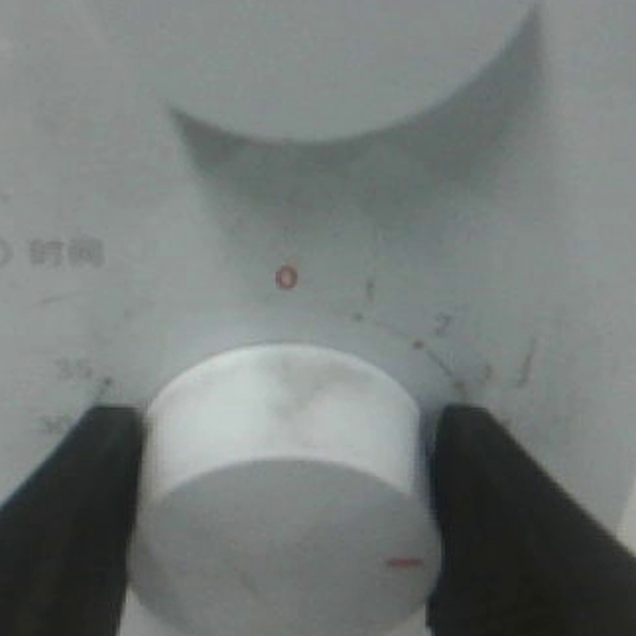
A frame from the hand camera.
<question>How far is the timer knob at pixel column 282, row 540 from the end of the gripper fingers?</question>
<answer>13 mm.</answer>
